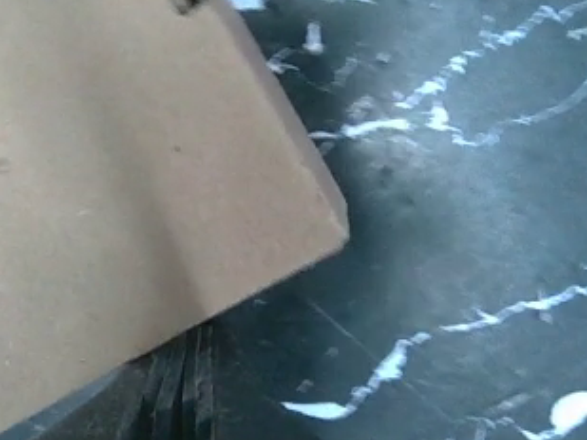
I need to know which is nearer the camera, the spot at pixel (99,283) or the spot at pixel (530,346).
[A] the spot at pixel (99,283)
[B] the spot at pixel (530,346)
A
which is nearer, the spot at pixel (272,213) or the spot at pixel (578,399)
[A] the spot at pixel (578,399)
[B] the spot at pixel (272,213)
B
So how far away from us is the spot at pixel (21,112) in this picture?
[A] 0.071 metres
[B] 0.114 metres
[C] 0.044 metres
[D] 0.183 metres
B
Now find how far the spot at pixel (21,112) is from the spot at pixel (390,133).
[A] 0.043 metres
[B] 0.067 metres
B
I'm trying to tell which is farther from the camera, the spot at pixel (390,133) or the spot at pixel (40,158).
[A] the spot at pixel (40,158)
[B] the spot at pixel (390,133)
B
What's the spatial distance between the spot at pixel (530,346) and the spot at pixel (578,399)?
0.015 metres
